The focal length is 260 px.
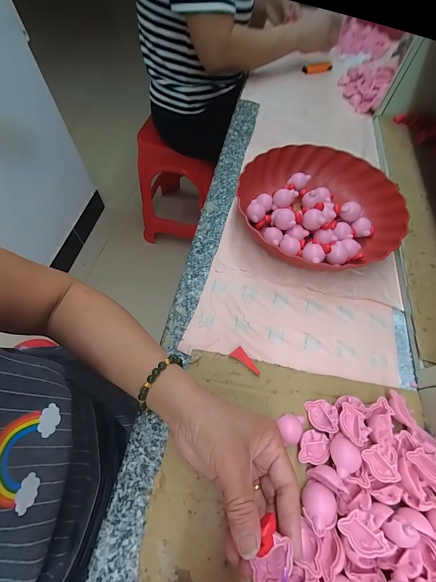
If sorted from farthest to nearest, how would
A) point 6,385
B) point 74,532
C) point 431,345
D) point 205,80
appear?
point 205,80, point 431,345, point 74,532, point 6,385

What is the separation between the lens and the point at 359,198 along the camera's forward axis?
0.438 metres

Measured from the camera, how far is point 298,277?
36.8 cm

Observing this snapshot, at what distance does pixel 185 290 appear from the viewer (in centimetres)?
35.4

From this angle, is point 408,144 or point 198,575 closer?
point 198,575

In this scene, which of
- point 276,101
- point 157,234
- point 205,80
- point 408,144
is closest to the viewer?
point 408,144

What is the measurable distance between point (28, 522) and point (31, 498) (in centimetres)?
1.4

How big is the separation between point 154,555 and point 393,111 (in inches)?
33.00

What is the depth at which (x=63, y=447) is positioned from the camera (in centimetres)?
20.7

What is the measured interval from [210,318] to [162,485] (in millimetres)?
178

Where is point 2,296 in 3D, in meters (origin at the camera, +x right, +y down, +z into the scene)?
(-0.199, 0.005, 0.239)

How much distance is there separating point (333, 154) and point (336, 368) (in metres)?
0.363

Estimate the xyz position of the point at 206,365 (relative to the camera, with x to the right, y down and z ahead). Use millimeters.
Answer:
(-14, 86, 300)

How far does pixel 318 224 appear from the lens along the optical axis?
365 mm

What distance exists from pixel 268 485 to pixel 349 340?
0.194m

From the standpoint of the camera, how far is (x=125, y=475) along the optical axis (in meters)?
0.251

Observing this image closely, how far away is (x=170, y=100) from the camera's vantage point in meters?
0.772

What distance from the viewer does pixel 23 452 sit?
18.6 cm

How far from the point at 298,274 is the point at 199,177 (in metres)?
0.794

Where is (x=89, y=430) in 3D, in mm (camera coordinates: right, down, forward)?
(-155, 168, 310)

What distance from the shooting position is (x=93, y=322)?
0.920 ft

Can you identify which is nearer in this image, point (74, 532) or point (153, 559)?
point (153, 559)

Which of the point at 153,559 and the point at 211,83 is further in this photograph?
the point at 211,83
